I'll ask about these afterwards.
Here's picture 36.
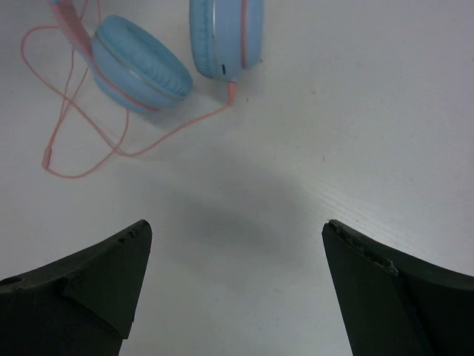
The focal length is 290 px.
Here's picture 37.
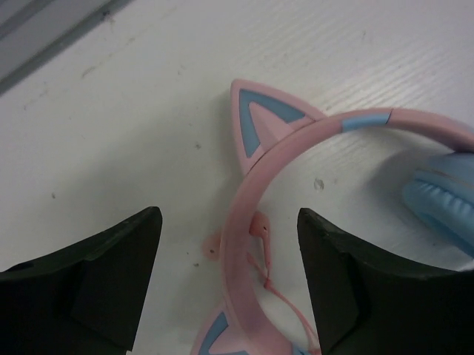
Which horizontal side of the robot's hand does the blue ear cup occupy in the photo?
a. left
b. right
b.
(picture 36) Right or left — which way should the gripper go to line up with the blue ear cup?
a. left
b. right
a.
